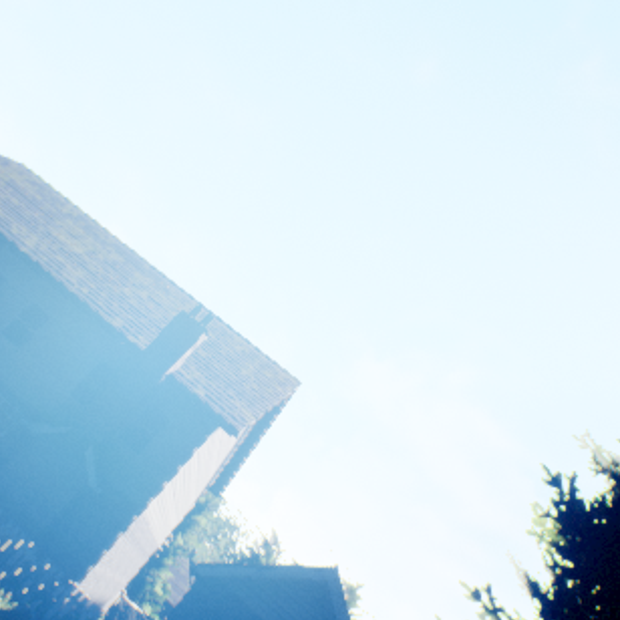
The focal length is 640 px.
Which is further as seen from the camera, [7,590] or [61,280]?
[61,280]

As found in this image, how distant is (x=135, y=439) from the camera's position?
18387 millimetres

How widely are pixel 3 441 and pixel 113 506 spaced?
376 cm

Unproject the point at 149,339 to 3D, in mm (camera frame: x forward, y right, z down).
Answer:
(19999, -5242, 970)

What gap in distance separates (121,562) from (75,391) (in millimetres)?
6105

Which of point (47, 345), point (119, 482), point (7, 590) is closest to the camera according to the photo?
point (7, 590)

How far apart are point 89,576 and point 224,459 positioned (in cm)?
954

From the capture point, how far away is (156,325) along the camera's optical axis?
2125 cm

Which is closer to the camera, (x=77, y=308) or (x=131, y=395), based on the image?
(x=131, y=395)

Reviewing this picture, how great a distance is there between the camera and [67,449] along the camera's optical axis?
17.0 meters

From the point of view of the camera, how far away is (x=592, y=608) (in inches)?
513

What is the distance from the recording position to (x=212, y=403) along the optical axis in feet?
61.9

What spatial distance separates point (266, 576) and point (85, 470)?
565 centimetres

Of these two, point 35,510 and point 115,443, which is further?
point 115,443

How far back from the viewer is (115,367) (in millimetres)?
18869

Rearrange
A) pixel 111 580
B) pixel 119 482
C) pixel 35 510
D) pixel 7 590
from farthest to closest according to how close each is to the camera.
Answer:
pixel 111 580 → pixel 119 482 → pixel 35 510 → pixel 7 590

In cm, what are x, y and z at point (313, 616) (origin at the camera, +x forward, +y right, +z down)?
(1694, -6, 815)

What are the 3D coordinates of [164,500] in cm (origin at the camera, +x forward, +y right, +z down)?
(1918, -461, 591)

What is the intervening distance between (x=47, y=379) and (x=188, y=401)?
4.31 metres

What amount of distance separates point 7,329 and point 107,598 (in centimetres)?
1141

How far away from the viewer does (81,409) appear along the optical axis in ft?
59.4

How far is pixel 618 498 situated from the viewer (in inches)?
550

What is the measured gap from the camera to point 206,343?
22673 mm
